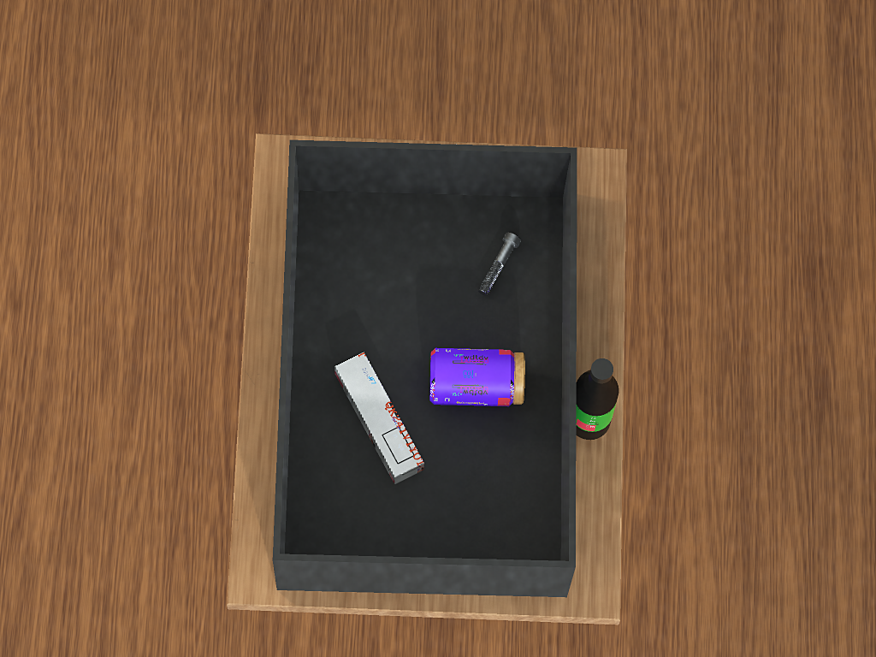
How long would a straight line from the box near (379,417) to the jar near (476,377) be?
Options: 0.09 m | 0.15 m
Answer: 0.15 m
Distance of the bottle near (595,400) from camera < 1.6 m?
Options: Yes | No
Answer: No
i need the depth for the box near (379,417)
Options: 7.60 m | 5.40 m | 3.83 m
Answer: 3.83 m
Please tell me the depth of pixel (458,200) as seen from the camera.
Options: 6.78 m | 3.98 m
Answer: 3.98 m
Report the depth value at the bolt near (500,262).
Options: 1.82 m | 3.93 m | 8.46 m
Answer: 3.93 m
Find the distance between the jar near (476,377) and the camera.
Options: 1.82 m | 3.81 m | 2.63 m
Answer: 3.81 m
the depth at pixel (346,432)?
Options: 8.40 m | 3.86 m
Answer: 3.86 m
